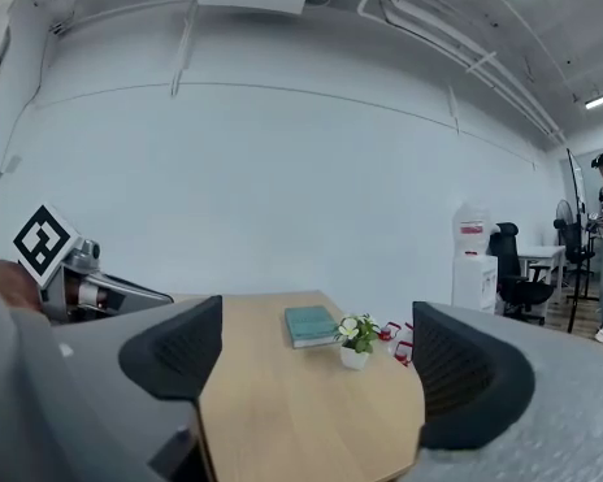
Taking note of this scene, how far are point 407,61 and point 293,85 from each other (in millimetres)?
1298

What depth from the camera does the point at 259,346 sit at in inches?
23.13

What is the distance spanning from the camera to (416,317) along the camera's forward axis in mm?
82

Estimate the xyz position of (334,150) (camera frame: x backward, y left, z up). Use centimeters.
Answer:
(-117.7, -21.4, 59.0)

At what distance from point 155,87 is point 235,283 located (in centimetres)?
141.7

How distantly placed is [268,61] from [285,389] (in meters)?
1.746

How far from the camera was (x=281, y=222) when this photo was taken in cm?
113.6

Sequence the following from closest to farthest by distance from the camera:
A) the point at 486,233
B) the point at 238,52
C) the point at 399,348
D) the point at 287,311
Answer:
the point at 287,311
the point at 399,348
the point at 238,52
the point at 486,233

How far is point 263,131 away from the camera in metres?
1.084

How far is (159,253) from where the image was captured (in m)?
1.015

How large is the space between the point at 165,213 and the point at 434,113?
7.494ft

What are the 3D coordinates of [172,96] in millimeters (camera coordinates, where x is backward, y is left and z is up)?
(-955, 876, 909)

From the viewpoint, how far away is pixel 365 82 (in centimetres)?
120.2

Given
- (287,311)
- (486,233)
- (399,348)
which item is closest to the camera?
(287,311)

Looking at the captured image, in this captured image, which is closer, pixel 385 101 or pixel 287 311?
pixel 287 311

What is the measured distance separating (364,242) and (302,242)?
414 millimetres

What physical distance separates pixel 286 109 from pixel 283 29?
854 millimetres

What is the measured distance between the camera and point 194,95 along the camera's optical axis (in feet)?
3.230

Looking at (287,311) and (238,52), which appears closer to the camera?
(287,311)

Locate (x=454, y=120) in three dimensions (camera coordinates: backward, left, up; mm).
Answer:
(-1405, -1535, 1164)

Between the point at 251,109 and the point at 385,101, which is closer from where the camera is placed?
the point at 251,109

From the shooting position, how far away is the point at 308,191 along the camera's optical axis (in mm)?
1157

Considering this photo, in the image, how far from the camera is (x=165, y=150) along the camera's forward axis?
0.981 meters
